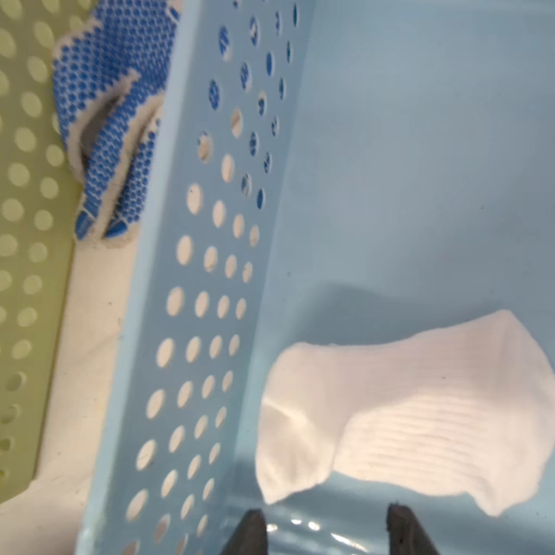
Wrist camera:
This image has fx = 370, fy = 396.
In this image, which way should the gripper move vertically to get farther from the blue basket near (204, 283)? Answer up or down. down
Which way must the plain white sock near (408, 407) move to reach the blue basket near (204, 283), left or right? left
To be placed on the blue basket near (204, 283), does the plain white sock near (408, 407) have to go down or up in the frame? up
Is 2.9 cm of forward travel too little to carry the fingertips to the point where they line up with the plain white sock near (408, 407)? (Y/N) Y
